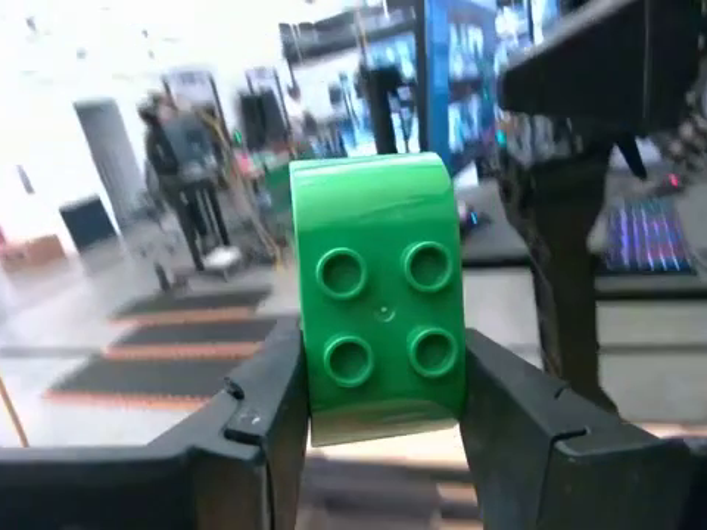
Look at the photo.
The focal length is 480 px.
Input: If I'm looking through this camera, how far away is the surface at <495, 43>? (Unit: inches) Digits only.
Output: 49.9
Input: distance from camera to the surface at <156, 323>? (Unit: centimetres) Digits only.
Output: 369.7
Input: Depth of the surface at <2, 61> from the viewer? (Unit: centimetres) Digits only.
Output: 504.4
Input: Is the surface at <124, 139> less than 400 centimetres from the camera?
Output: No
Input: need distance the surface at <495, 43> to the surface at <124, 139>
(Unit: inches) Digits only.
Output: 211.0
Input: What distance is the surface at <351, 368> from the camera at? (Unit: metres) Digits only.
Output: 0.088
